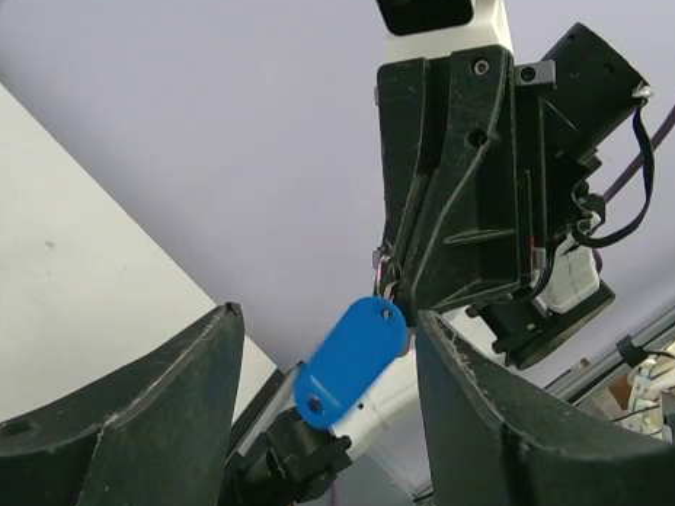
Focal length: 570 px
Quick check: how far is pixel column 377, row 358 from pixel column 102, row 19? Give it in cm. ~87.2 centimetres
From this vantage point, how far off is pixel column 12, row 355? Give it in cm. ~55.4 centimetres
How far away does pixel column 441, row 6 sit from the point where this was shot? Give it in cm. ~25.0 centimetres
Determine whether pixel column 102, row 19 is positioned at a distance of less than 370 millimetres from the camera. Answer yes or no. no
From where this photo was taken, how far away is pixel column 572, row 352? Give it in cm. ~81.1 centimetres
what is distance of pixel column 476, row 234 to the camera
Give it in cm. ~22.7 centimetres
